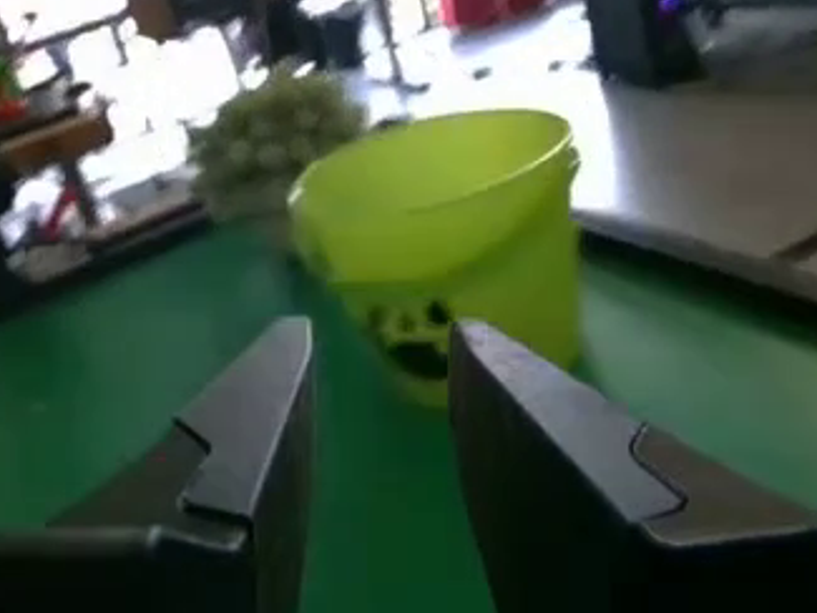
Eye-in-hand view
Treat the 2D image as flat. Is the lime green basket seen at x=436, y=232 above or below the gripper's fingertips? above
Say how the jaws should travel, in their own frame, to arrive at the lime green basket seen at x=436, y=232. right 3.5 cm; down 6.0 cm; forward 20.7 cm
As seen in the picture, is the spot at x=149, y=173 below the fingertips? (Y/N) N
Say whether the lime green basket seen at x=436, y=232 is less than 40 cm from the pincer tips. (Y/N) Y
